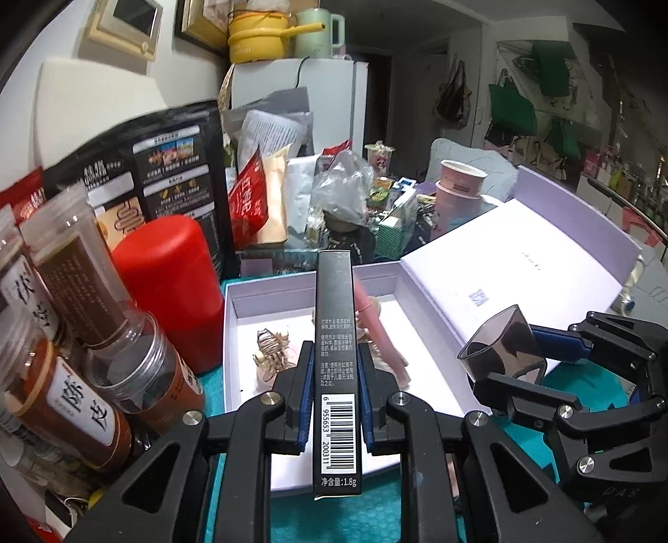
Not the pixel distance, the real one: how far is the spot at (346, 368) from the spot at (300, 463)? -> 15.2 cm
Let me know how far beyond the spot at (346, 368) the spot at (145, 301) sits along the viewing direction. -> 7.1 cm
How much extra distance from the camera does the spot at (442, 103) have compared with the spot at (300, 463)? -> 150.4 cm
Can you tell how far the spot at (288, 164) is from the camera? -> 38.3 cm
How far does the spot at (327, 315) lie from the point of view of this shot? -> 11.4 cm
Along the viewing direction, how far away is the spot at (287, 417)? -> 7.3 cm
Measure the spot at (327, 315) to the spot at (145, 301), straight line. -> 16.2 cm
